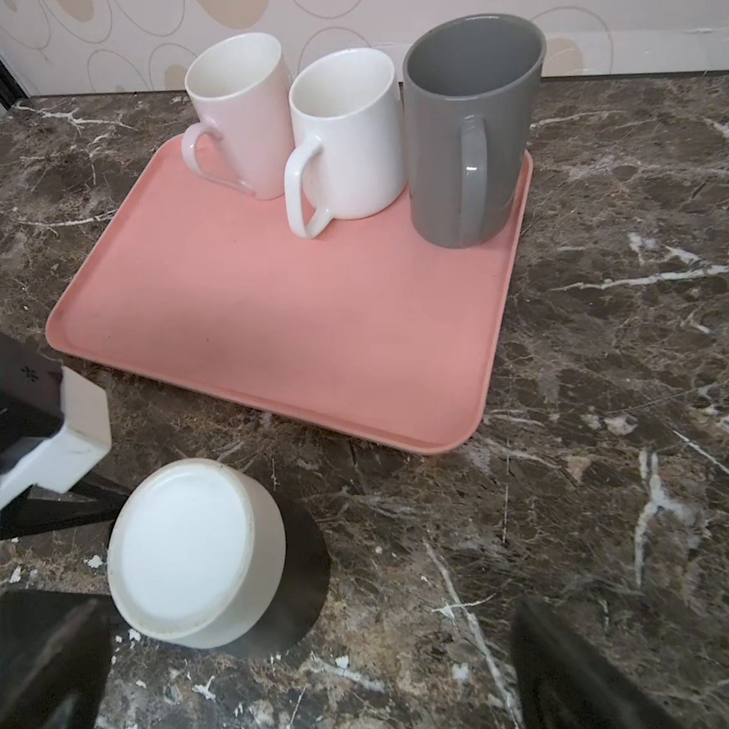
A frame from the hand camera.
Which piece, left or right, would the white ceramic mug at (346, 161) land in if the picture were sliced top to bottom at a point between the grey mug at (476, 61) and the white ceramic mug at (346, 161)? Left.
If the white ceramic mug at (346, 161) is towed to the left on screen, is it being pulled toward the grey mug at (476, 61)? No.
